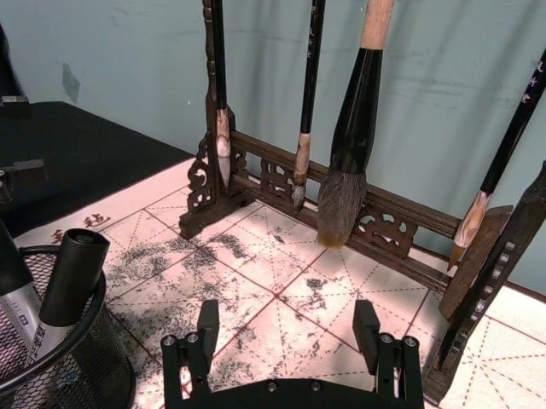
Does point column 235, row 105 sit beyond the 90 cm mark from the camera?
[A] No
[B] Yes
[A] No
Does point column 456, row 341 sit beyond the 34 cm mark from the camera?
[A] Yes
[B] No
[B] No
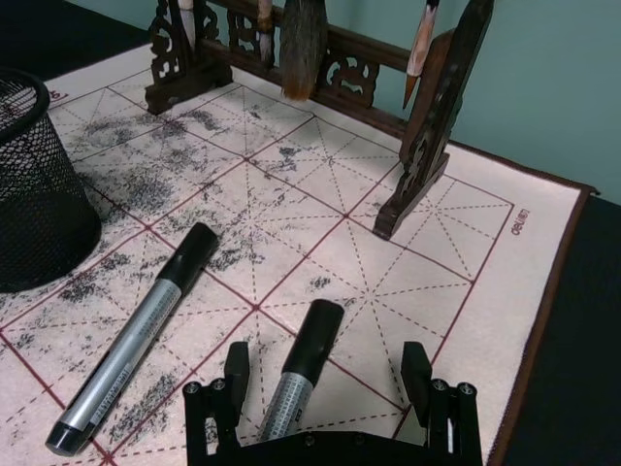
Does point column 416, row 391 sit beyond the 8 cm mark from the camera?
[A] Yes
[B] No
[A] Yes
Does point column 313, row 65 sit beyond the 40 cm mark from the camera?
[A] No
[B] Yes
[A] No
